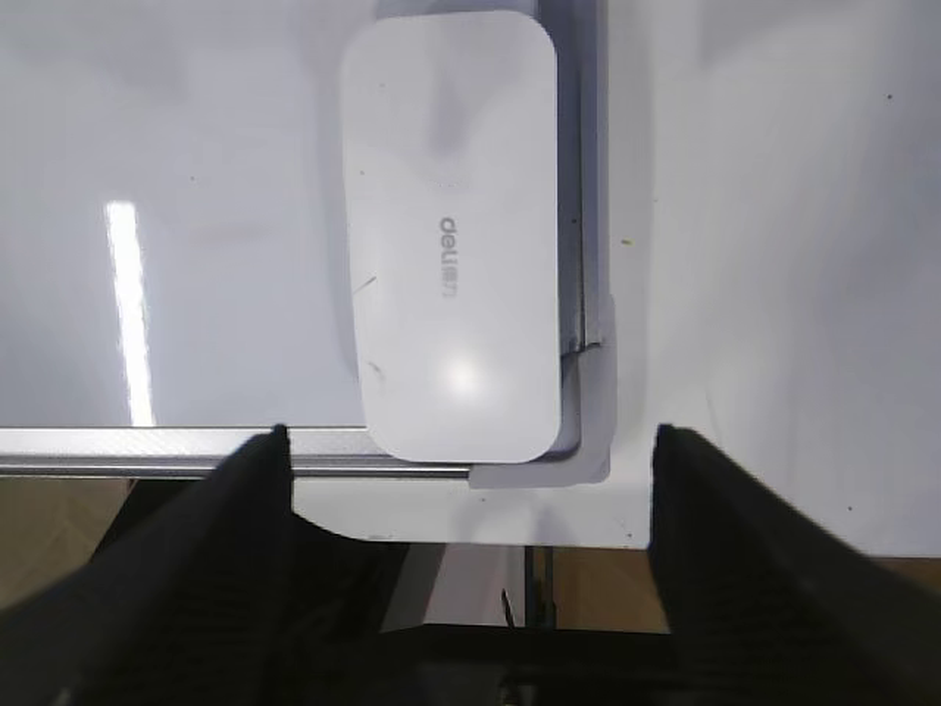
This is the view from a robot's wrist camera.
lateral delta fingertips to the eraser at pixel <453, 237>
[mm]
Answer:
2 mm left
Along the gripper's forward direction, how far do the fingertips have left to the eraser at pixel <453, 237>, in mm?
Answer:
95 mm
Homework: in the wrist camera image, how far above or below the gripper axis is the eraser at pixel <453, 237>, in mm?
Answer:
12 mm up
